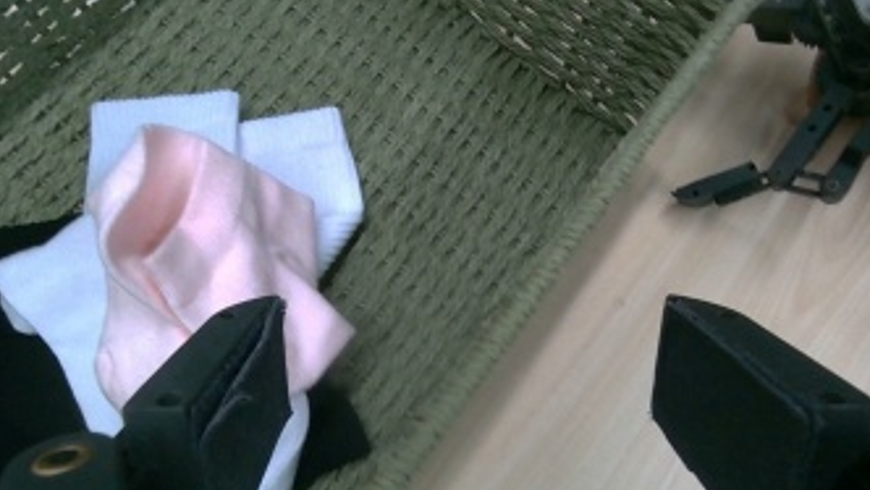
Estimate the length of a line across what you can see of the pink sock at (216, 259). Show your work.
Real size ≈ 7.7 cm
Opposite edges: (108, 267), (315, 252)
Apparent size = √((315 − 108)² + (267 − 252)²) = 208 px
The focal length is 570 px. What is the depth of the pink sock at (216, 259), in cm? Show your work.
Depth = focal length × real size / apparent size = 570 × 7.7 / 208 = 21.1 cm
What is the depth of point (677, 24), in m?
0.235
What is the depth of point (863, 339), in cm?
29.7
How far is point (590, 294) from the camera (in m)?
0.285
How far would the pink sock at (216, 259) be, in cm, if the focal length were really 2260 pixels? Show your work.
Depth = focal length × real size / apparent size = 2260 × 7.7 / 208 = 83.7 cm
